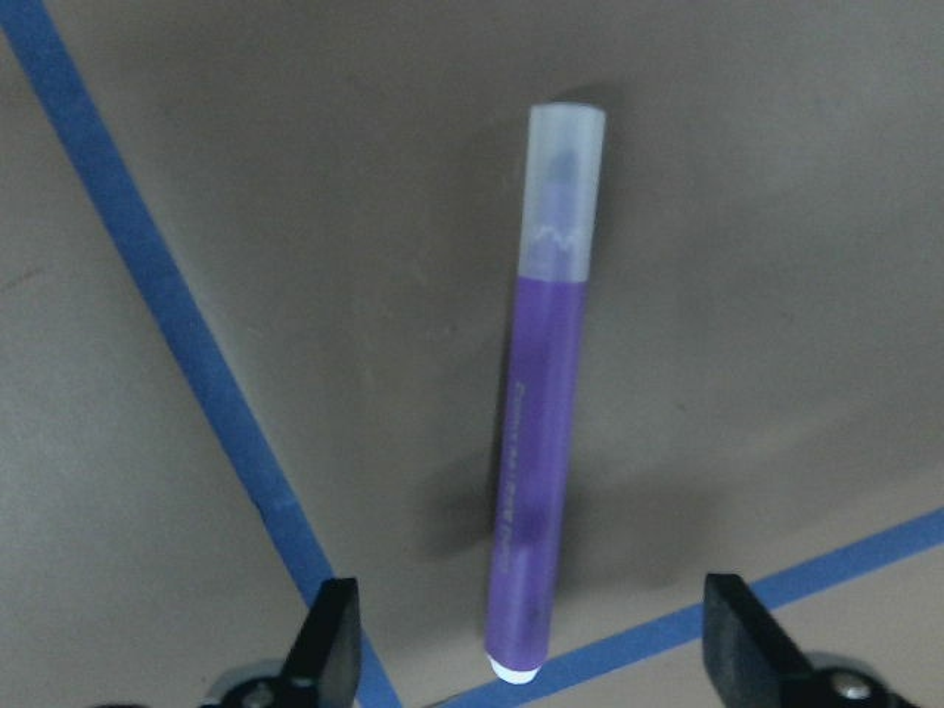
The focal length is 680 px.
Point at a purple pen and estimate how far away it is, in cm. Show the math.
Location: (539, 429)
Opposite edges: (505, 390), (574, 396)
Size in the image = sqrt((574 - 505)**2 + (396 - 390)**2) = 69 px
True size ~ 1.6 cm
Depth = focal length * true size / size in the image = 680 * 1.6 / 69 = 15.8 cm
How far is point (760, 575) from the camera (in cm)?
18.0
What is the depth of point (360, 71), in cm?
14.8
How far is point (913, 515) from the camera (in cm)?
17.8
